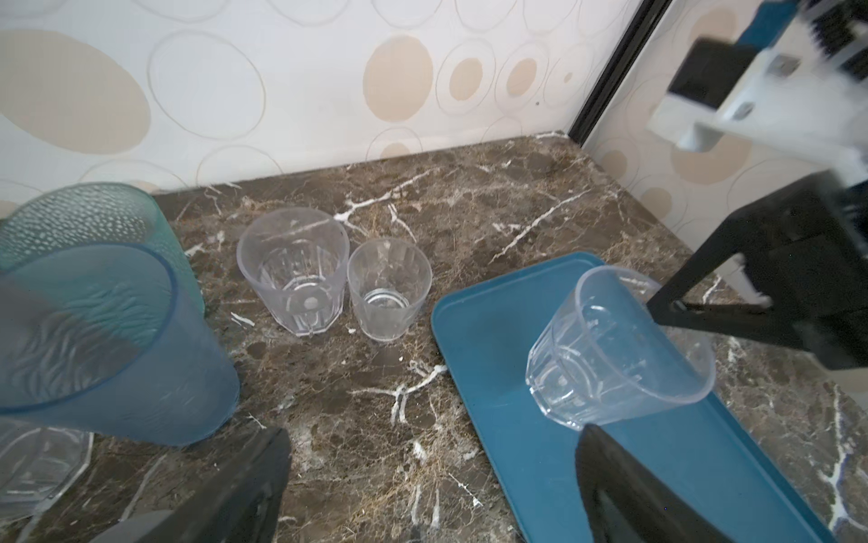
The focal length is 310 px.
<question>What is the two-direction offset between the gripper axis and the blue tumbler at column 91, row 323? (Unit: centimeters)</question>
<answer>20.9 cm left / 2.4 cm down</answer>
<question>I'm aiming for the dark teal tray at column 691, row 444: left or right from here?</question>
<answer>right</answer>
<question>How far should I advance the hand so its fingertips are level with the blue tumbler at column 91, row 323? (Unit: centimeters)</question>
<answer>9.1 cm</answer>
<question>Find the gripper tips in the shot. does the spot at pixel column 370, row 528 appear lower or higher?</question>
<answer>lower</answer>
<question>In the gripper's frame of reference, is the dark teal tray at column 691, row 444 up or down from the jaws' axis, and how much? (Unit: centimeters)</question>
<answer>19.6 cm down</answer>
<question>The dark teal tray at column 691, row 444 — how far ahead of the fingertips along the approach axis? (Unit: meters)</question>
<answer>0.136 m</answer>
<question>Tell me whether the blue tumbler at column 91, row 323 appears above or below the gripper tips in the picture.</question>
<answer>above</answer>
